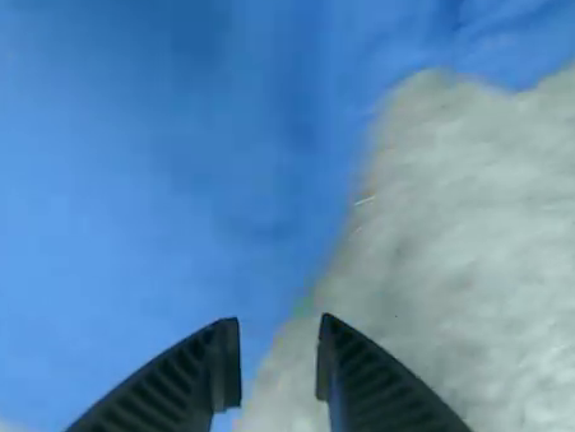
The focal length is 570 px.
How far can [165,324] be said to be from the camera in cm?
23.4

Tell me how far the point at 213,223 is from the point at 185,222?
0.036 ft

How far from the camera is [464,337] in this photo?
0.232 meters

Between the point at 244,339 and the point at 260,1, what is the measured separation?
129mm

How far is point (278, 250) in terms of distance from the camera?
0.736 ft

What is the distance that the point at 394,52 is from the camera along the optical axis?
19.7cm

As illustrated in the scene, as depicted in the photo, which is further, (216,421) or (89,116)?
(216,421)

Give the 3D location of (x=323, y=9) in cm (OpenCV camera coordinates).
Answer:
(1.2, -6.9, 19.6)

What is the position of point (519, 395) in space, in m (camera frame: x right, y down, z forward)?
(0.095, 0.074, 0.237)

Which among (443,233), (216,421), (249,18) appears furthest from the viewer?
(216,421)

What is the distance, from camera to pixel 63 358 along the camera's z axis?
24.0 centimetres

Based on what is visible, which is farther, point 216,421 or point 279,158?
point 216,421

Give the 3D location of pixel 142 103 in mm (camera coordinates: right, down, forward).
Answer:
(-53, -41, 212)

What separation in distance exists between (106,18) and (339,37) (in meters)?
0.082

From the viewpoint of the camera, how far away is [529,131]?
21.1 cm

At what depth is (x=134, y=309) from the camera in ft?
0.764

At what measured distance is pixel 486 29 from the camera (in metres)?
0.195

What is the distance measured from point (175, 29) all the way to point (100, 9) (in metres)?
0.027

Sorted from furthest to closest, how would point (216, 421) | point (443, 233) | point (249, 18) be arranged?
point (216, 421), point (443, 233), point (249, 18)

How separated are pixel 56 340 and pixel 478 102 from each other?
191 millimetres

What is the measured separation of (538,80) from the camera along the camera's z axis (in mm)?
200

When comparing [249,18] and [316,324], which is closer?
[249,18]

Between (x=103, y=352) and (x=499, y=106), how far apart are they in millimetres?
183
